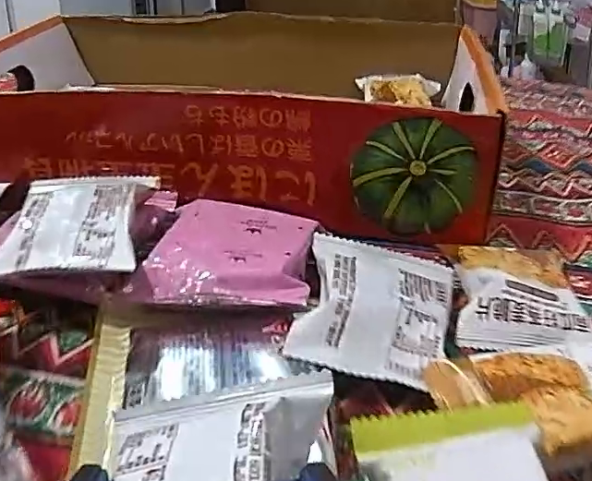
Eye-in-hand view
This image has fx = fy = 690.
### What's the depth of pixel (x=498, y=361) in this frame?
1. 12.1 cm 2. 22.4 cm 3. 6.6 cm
2

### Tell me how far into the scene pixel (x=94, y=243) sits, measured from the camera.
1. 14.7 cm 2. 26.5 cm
2

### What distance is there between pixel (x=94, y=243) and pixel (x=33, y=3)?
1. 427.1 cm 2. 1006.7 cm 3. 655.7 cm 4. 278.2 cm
4

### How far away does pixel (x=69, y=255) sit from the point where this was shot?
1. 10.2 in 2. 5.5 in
1

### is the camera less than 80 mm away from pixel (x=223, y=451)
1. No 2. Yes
1

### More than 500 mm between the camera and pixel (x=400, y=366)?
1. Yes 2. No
2

